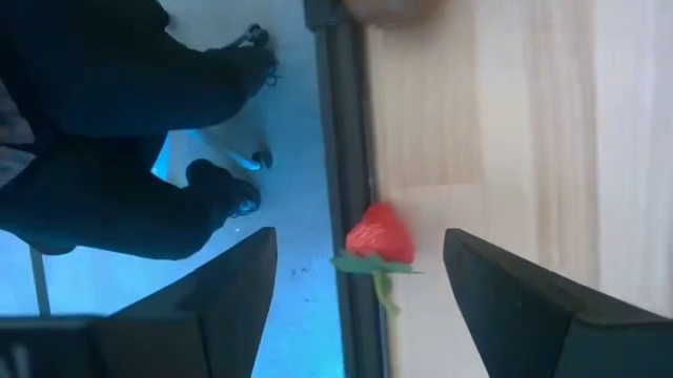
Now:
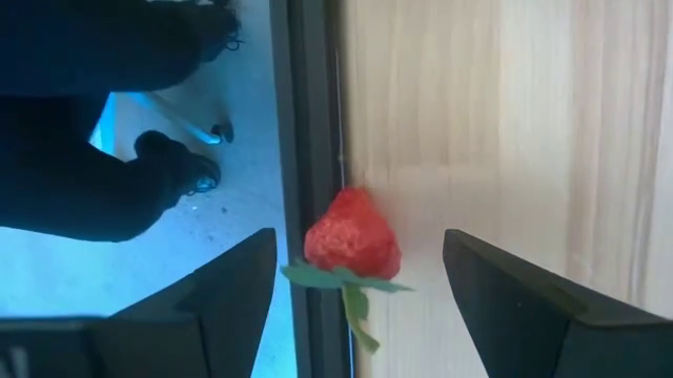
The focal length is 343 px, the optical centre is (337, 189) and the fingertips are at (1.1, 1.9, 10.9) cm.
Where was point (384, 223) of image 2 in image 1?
[402, 227]
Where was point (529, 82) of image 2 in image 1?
[501, 125]
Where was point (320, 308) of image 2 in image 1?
[357, 298]
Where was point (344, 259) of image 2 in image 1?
[374, 250]
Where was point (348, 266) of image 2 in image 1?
[377, 253]
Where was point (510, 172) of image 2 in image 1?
[492, 189]
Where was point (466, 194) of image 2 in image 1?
[461, 207]
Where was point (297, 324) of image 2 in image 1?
[341, 310]
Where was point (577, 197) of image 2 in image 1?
[543, 206]
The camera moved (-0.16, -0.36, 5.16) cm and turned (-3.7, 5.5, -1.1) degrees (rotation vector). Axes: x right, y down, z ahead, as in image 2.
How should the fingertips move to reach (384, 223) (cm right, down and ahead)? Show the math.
Match in image 1: (402, 227)
Lens distortion: small
Corrected for the turn = (402, 227) rotated by (3.7, -5.5, 1.1) degrees = (368, 205)
Disparity in y = 205 − 223 = -18 px
Pixels from centre = 205 − 189 = 16 px
Depth = (focal length × move down − pixels from centre × move ahead) / disparity = (343 × (-0.36) − 16 × 5.16) / (-18) = (-123.48 − 82.56) / (-18) = -206.04 / (-18) = 11.4 cm
Right of the camera = (x − centre x) × depth / focal length = (384 − 337) × 11.4 / 343 = 1.6 cm
Down from the camera = (y − centre y) × depth / focal length = (223 − 189) × 11.4 / 343 = 1.1 cm
From the fingertips = (right, down, depth) − fingertips = (1.6, 1.1, 11.4) − (1.1, 1.9, 10.9) = (0.5, -0.8, 0.5) cm
Between the fingers? maybe
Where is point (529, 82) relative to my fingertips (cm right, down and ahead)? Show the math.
Match in image 1: (501, 125)
Lens distortion: small
Corrected for the turn = (501, 125) rotated by (3.7, -5.5, 1.1) degrees = (465, 108)
Disparity in x = 465 − 529 = -64 px
Pixels from centre = 465 − 337 = 128 px
Depth = (focal length × move right − pixels from centre × move ahead) / disparity = (343 × (-0.16) − 128 × 5.16) / (-64) = (-54.88 − 660.48) / (-64) = -715.36 / (-64) = 11.2 cm
Right of the camera = (x − centre x) × depth / focal length = (529 − 337) × 11.2 / 343 = 6.3 cm
Down from the camera = (y − centre y) × depth / focal length = (82 − 189) × 11.2 / 343 = -3.5 cm
From the fingertips = (right, down, depth) − fingertips = (6.3, -3.5, 11.2) − (1.1, 1.9, 10.9) = (5.2, -5.4, 0.3) cm
Between the fingers? no
